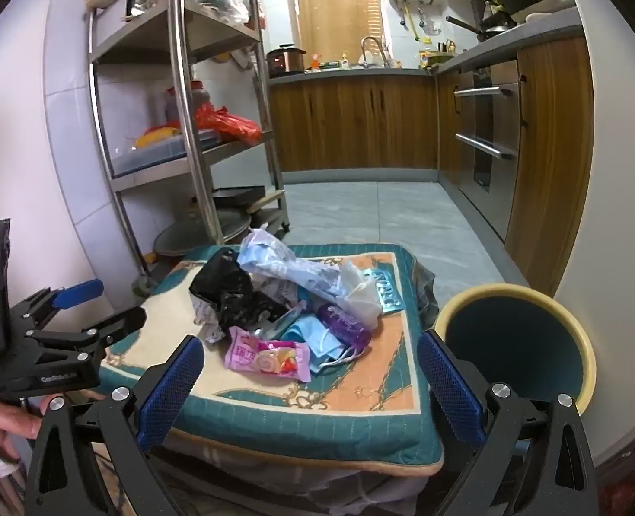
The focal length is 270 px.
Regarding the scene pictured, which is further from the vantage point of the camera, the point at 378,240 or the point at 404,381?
the point at 378,240

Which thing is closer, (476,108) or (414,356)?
(414,356)

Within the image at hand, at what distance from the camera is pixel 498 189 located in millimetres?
748

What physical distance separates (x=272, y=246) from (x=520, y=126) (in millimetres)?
747

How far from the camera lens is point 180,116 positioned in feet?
1.526

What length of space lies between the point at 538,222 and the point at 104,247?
4.011 feet

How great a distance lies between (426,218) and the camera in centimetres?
118.9

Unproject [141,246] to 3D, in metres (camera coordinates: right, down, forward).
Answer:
(-0.610, -0.042, 0.782)

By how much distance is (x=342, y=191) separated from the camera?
163.3 centimetres

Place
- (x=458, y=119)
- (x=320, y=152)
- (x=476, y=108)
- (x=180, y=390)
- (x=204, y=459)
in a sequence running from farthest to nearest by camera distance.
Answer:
(x=320, y=152) > (x=458, y=119) > (x=476, y=108) > (x=204, y=459) > (x=180, y=390)

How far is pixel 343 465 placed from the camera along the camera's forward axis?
22.4 centimetres

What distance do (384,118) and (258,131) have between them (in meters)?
1.094

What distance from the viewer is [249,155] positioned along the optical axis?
156.3cm

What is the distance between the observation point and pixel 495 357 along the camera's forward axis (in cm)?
38.0

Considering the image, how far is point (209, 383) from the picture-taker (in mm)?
293

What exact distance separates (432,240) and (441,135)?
865 mm

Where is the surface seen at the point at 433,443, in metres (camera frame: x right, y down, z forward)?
(0.126, 0.197, 0.214)

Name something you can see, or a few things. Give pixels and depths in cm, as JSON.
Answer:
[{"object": "black plastic bag", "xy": [232, 289], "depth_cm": 34.6}, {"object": "purple wrapper", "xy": [345, 324], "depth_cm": 33.5}, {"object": "pink snack wrapper", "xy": [267, 356], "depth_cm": 28.7}, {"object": "steel shelving rack", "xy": [189, 119], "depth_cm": 47.3}]
